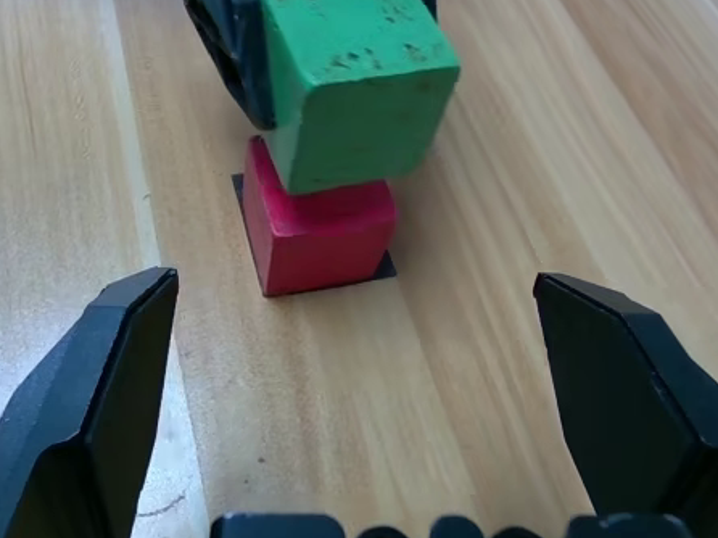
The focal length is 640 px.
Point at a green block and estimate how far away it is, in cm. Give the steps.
Pixel: (364, 68)
Edge pixels: (272, 82), (458, 74)
Size in the image = √((458 − 272)² + (82 − 74)²) = 186 px
True size ≈ 4.5 cm
Depth = focal length × true size / size in the image = 640 × 4.5 / 186 = 15.5 cm
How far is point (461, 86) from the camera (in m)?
0.285
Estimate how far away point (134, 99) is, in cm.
25.7
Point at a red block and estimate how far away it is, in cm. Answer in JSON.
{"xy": [314, 239], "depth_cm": 19.3}
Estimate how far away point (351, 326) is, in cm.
21.8
